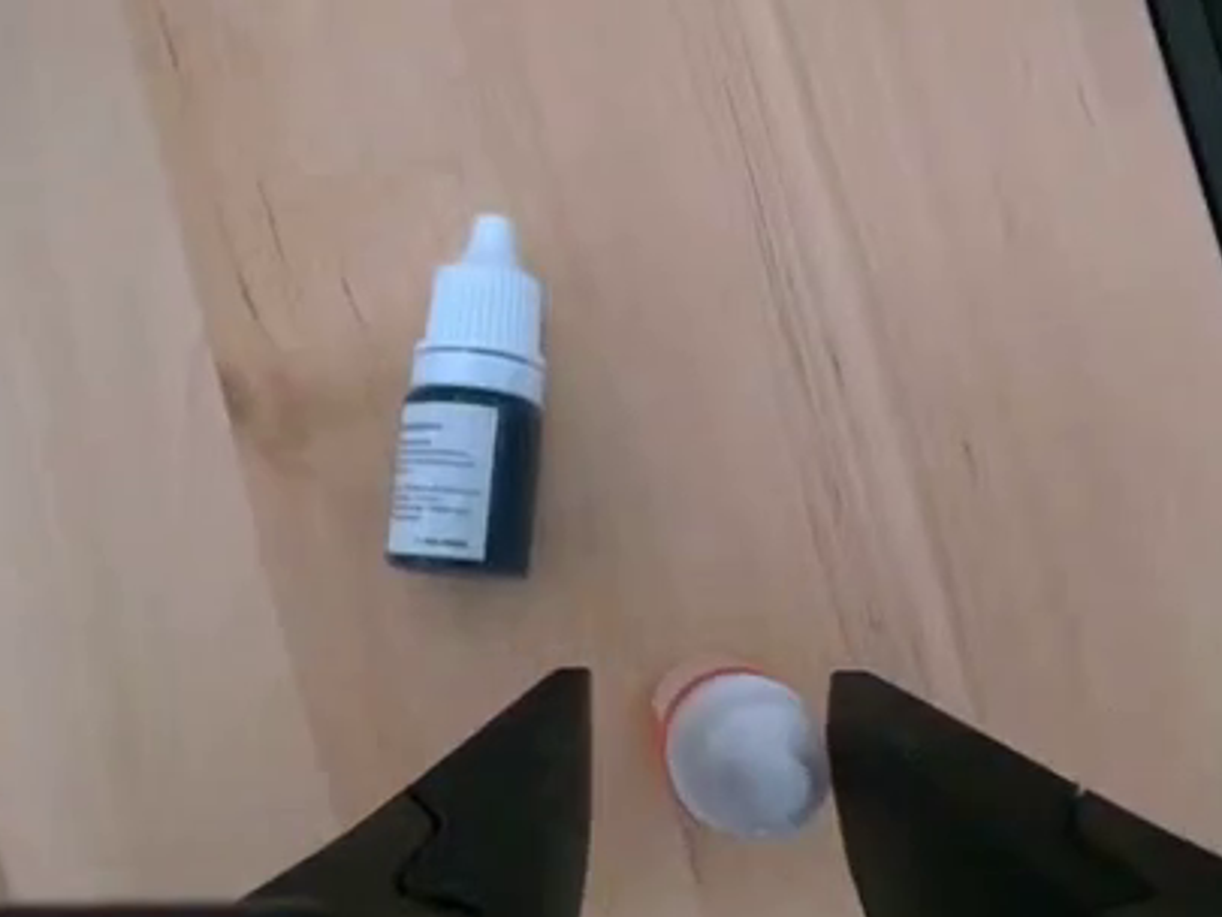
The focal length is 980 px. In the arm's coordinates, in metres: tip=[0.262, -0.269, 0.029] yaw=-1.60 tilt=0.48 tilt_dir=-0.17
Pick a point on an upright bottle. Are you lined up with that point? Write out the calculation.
Upright bottle: pixel (731, 749)
Where the gripper would land: (716, 722)
Gap right in the picture ~ 0.000 m
Gap up in the picture ~ -0.002 m
Picture right, in the arm's axes = (cos(yaw), sin(yaw)) = (cos(-1.60), sin(-1.60)) = (-0.029, -1.000)
Picture up, in the arm's axes = (-sin(yaw), cos(yaw)) = (1.000, -0.029)
Move = gap right * picture right + gap up * picture up = 0.000 * (-0.029, -1.000) + (-0.002) * (1.000, -0.029) = (-0.002, 0.000) m
Goal = tip + move = (0.262, -0.269) + (-0.002, 0.000) = (0.260, -0.269) m
Distance to move = sqrt((-0.002)**2 + 0.000**2) = 0.002 m
Lined up (within 0.02 m)? 0.002 < 0.02, so yes
